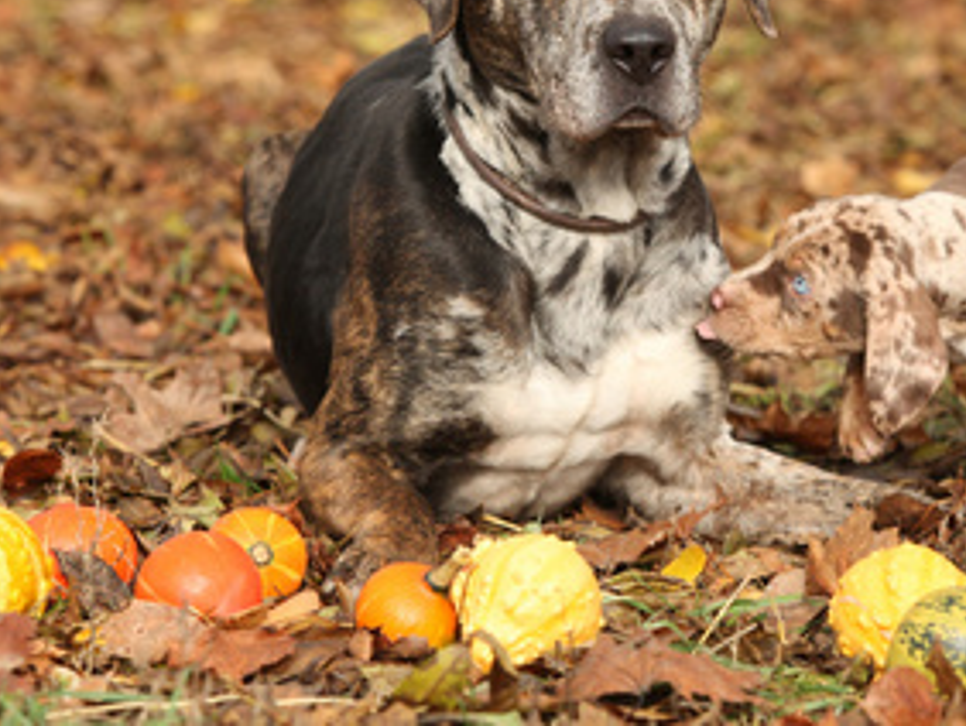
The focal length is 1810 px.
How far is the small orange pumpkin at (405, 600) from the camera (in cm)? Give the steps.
Edges: (354, 613), (456, 613)
Actual size ≈ 20.8 cm
Size in pixels = 456 - 354 = 102 px
Distance = focal length × actual size / size in pixels = 1810 × 20.8 / 102 = 369.1 cm
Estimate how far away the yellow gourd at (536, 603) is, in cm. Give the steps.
Edges: (457, 616), (596, 575)
Actual size ≈ 28.4 cm
Size in pixels = √((596 - 457)² + (616 - 575)²) = 145 px
Distance = focal length × actual size / size in pixels = 1810 × 28.4 / 145 = 354.5 cm
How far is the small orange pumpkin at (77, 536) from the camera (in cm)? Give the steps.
Edges: (29, 518), (139, 561)
Actual size ≈ 26.2 cm
Size in pixels = √((139 - 29)² + (561 - 518)²) = 118 px
Distance = focal length × actual size / size in pixels = 1810 × 26.2 / 118 = 401.9 cm
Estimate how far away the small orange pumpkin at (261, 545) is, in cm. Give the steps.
Edges: (237, 508), (299, 589)
Actual size ≈ 23.0 cm
Size in pixels = √((299 - 237)² + (589 - 508)²) = 102 px
Distance = focal length × actual size / size in pixels = 1810 × 23.0 / 102 = 408.1 cm
